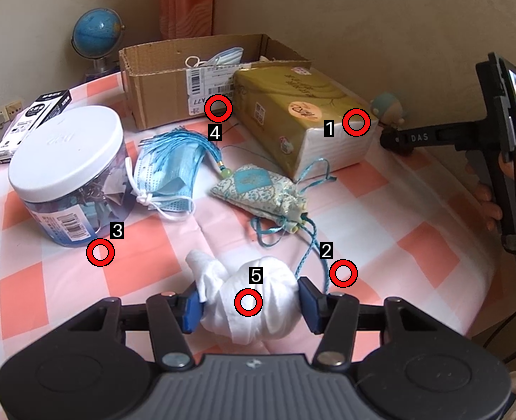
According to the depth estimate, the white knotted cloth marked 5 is 12.0 cm from the camera.
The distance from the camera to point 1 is 21.6 cm.
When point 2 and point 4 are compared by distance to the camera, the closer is point 2.
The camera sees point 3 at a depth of 17.3 cm.
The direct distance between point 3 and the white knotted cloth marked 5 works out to 12.7 cm.
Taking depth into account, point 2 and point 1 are 13.1 cm apart.
